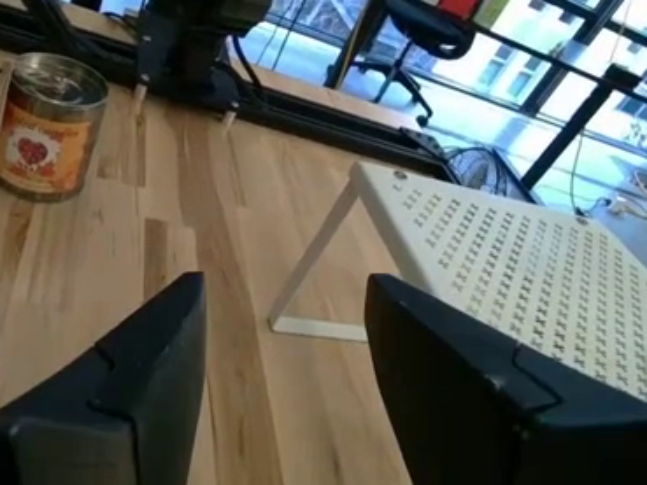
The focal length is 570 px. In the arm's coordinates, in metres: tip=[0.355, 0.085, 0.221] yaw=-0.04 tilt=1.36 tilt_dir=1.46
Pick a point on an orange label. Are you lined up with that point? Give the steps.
Orange label: pixel (39, 144)
Going straight down, the gripper lands: below the image
Gap right in the image ≈ -0.111 m
Gap up in the image ≈ 0.285 m
Image right, in the arm's axes = (cos(yaw), sin(yaw)) = (cos(-0.04), sin(-0.04)) = (0.999, -0.040)
Image up, in the arm's axes = (-sin(yaw), cos(yaw)) = (0.040, 0.999)
Move = gap right · image right + gap up · image up = -0.111 · (0.999, -0.040) + 0.285 · (0.040, 0.999) = (-0.099, 0.289) m
Goal = tip + move = (0.355, 0.085) + (-0.099, 0.289) = (0.256, 0.374) m
Distance to move = √((-0.099)² + 0.289²) = 0.305 m
Lined up (within 0.02 m)? 0.305 ≥ 0.02, so no
